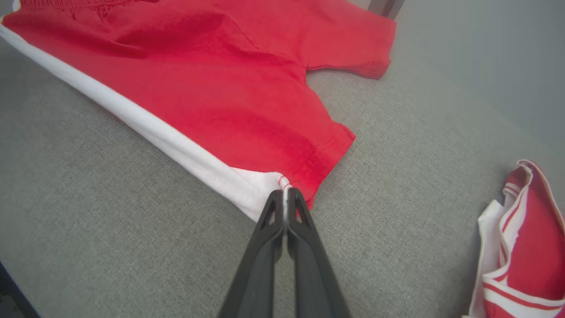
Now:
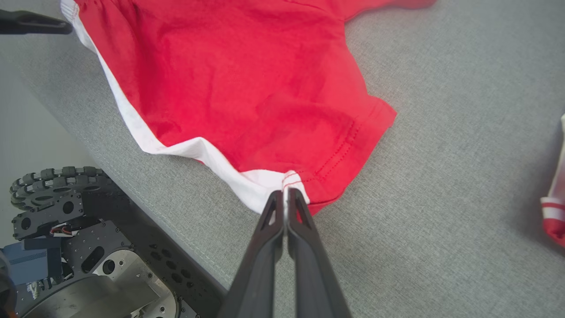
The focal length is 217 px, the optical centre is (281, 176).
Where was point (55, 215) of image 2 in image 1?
out of view
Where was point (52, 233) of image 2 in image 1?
out of view
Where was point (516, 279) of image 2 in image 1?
out of view
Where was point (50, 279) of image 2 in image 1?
out of view
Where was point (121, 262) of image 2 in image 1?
out of view
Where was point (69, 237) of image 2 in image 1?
out of view
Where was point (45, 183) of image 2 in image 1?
out of view
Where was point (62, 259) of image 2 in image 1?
out of view
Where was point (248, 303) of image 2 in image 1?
on the gripper
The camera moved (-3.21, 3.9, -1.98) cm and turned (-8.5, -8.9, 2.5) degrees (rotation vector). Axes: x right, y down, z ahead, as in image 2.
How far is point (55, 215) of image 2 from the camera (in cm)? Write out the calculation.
In image 1: out of view, so can't triangulate
Estimated depth ≈ 37.4 cm
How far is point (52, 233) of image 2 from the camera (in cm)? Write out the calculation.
In image 1: out of view, so can't triangulate
Estimated depth ≈ 37.7 cm
